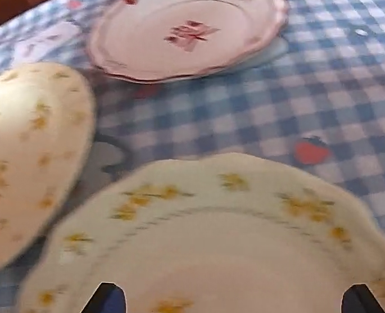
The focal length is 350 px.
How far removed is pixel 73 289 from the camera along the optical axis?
180 mm

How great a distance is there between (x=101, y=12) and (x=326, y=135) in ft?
1.02

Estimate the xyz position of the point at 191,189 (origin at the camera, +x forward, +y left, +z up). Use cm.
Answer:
(19.3, 0.1, -1.9)

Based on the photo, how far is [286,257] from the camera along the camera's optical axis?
17.1 centimetres

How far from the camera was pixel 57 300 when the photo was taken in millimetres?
174

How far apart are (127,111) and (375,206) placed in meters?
0.20

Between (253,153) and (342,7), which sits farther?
(342,7)

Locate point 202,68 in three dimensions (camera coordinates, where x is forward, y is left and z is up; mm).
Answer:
(241, -7, 63)

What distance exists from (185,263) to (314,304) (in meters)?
0.07

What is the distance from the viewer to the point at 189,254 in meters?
0.19

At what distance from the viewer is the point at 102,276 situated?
186 mm

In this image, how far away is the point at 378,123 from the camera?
22.5 centimetres

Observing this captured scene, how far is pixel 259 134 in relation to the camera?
0.784 ft

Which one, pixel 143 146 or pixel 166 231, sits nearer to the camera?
pixel 166 231

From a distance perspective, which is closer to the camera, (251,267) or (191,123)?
(251,267)

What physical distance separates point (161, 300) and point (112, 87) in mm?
195

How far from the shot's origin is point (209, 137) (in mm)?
247
